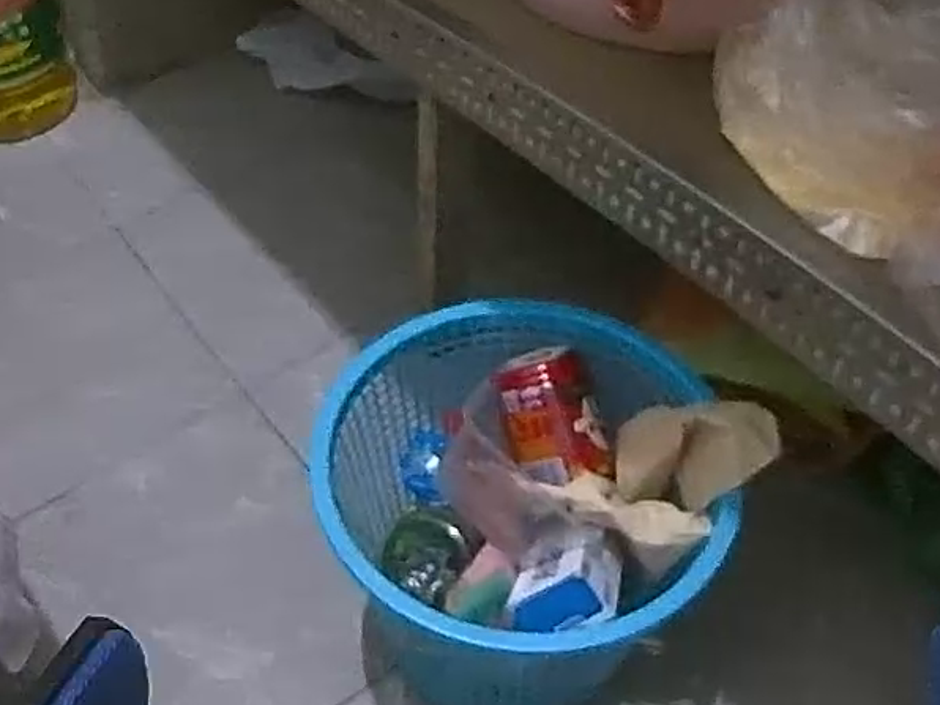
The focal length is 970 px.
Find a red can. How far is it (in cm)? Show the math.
Location: (551, 409)
Edges: (502, 433), (592, 404)
Apparent size = sqrt((592 - 502)**2 + (433 - 404)**2) = 95 px
Real size ~ 5.8 cm
Distance = focal length * real size / apparent size = 970 * 5.8 / 95 = 59.2 cm
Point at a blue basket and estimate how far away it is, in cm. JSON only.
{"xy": [358, 464], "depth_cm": 58.5}
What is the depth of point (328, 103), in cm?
114.0
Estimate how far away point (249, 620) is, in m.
0.68
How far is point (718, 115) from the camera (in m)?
0.54
